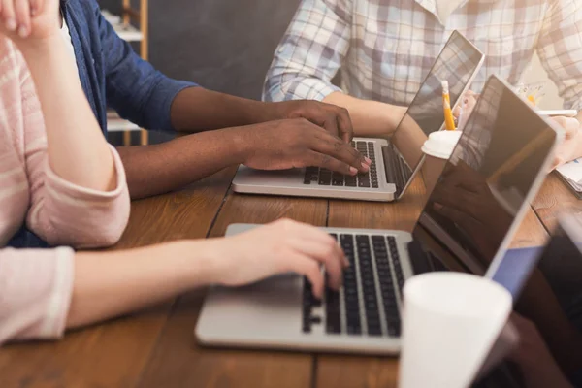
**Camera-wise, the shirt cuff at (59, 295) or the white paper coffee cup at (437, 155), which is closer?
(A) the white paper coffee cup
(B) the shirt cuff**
B

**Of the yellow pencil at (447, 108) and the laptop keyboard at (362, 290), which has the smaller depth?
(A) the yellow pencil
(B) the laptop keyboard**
B

